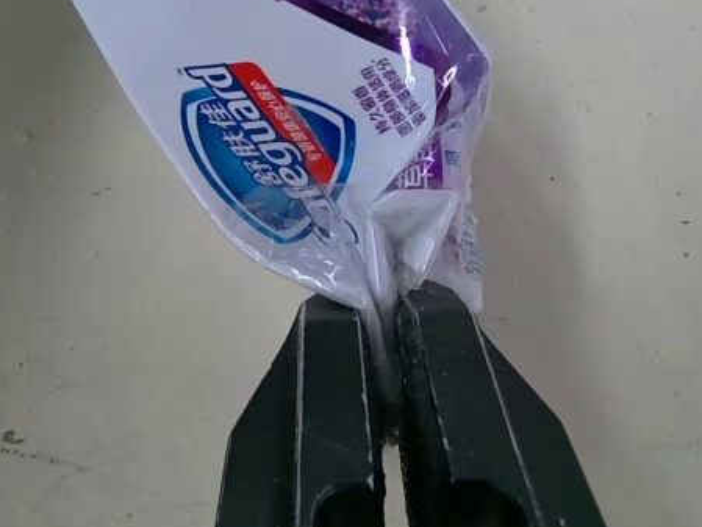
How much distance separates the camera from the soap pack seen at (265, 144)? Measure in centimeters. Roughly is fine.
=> 10 cm
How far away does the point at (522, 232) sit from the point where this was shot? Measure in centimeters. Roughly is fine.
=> 14 cm
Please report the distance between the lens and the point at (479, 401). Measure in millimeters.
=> 67 mm
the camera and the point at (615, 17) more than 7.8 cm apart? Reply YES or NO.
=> YES
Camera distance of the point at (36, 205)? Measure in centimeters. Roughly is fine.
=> 13 cm
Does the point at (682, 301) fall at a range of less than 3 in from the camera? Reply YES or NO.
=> NO
